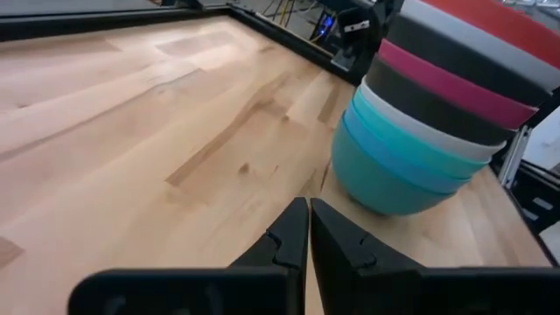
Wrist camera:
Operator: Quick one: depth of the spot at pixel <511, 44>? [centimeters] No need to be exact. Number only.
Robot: 20
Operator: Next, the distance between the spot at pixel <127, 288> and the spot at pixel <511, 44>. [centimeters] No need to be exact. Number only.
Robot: 26
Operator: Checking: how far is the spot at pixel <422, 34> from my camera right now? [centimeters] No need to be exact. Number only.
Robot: 22
